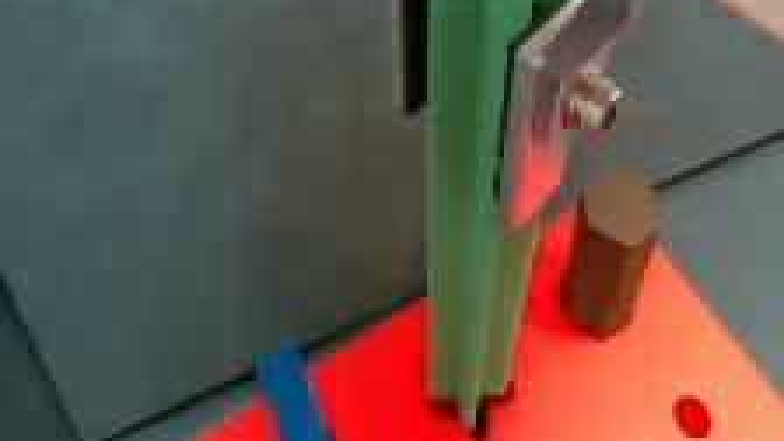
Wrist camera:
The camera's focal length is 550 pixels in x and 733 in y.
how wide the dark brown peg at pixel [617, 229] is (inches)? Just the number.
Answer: 1.2
